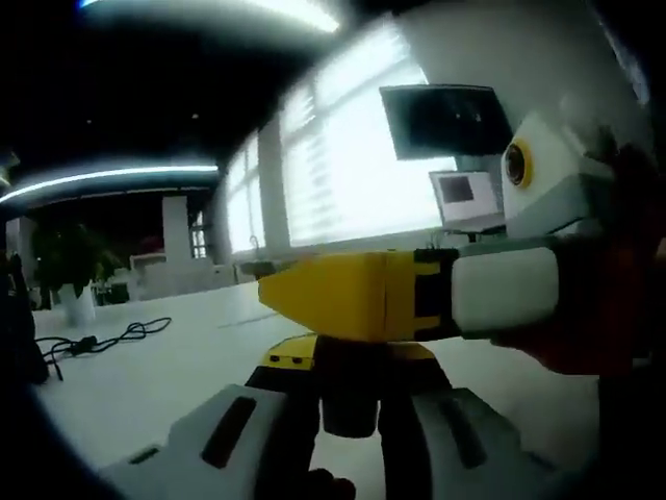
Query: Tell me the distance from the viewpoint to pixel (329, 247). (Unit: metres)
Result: Around 1.920 metres.
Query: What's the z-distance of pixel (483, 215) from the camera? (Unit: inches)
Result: Roughly 33.3 inches from the viewpoint.
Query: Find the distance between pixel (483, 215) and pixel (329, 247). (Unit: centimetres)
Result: Around 131.5 centimetres, point to point.
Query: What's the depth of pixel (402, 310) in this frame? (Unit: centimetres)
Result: Close to 5.8 centimetres.
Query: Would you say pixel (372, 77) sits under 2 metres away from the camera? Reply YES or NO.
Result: YES.
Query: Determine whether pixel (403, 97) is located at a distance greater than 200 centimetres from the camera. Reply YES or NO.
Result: NO.
